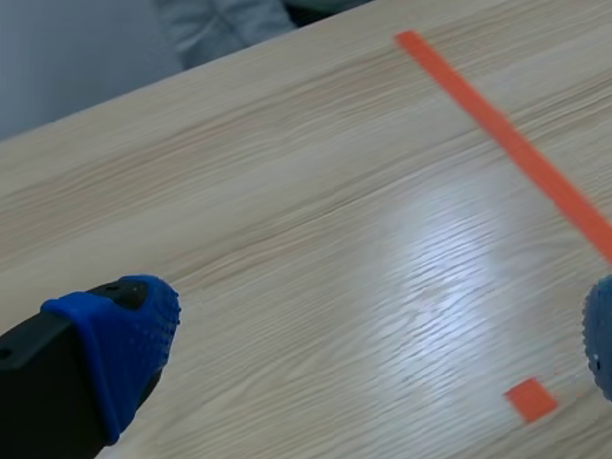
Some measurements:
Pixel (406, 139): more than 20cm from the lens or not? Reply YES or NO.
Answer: YES
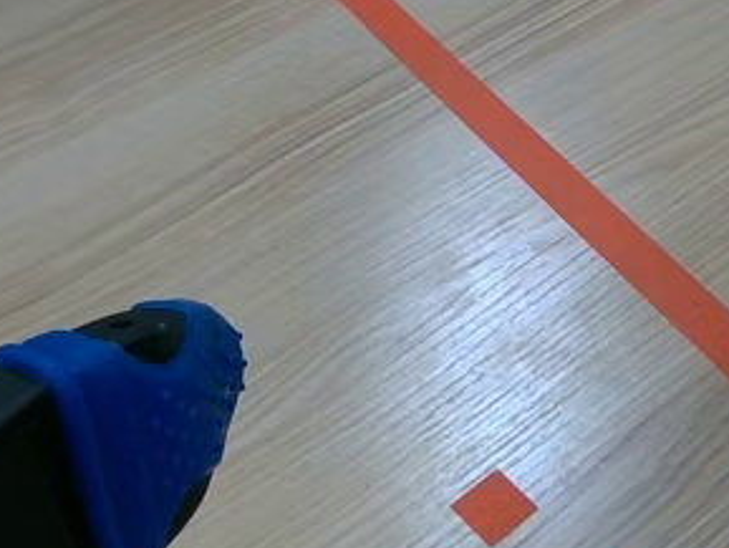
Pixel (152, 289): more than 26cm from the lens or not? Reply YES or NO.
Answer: YES
